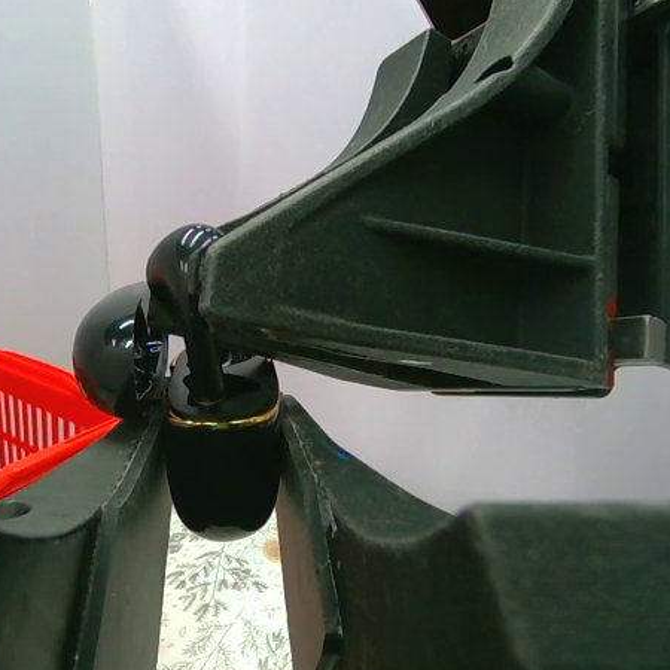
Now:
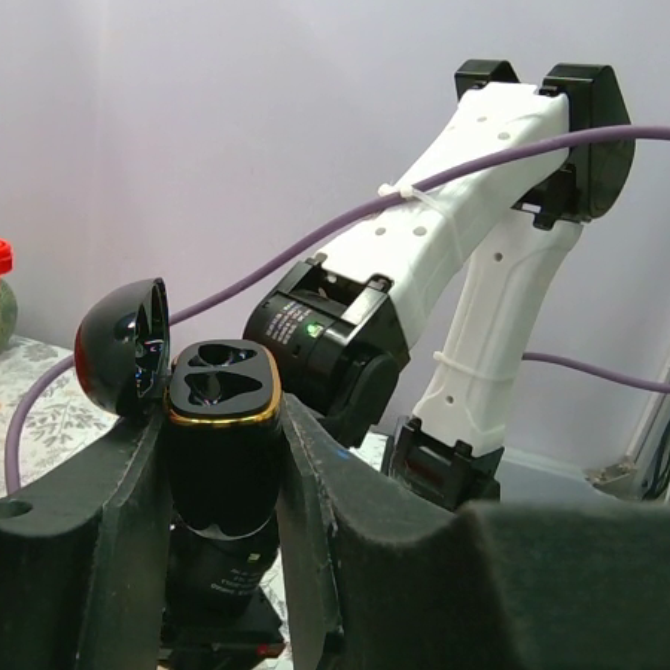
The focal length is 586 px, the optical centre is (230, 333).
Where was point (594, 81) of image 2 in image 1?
moved
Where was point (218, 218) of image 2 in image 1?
hidden
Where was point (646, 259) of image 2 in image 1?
out of view
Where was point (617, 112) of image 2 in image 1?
moved
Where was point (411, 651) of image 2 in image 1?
on the gripper
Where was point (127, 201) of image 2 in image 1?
hidden
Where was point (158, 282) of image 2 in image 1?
moved
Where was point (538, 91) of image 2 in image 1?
out of view
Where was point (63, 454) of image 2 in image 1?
[217, 634]
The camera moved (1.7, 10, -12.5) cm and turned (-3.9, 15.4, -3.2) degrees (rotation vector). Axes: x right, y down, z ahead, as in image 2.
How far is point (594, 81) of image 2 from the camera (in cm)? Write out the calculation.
Same point in image 1: it moved, so can't triangulate
Estimated depth ~ 33.7 cm
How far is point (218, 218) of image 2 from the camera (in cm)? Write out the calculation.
Same point in image 1: hidden, so can't triangulate
Estimated depth ~ 82.1 cm
